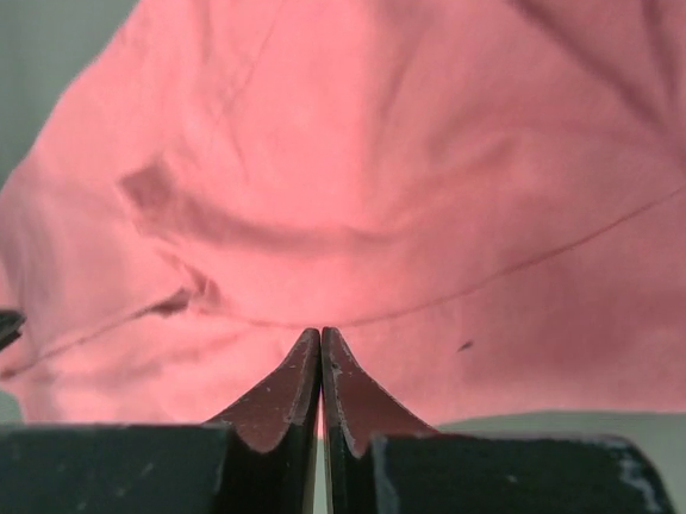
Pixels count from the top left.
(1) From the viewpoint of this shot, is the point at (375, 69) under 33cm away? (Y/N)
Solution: Y
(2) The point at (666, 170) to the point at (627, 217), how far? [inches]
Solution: 0.6
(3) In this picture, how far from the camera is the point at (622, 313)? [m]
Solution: 0.140
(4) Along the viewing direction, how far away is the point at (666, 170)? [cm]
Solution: 12.9
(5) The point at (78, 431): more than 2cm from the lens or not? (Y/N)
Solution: Y
